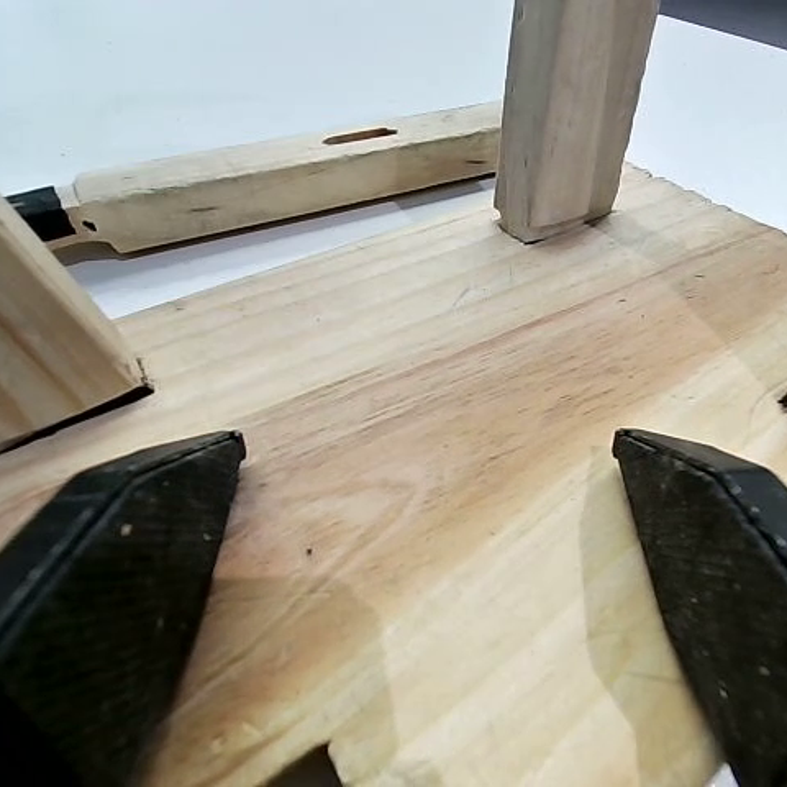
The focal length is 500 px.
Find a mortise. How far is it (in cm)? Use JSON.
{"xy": [369, 131], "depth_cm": 19.9}
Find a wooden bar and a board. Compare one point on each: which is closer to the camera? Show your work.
Wooden bar: at (576, 50), depth ≈ 13.7 cm
Board: at (430, 610), depth ≈ 8.4 cm
Compare the depths: 8.4 < 13.7
Answer: board
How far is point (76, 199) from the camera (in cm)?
17.2
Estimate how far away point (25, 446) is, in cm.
10.8
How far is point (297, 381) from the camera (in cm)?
12.1
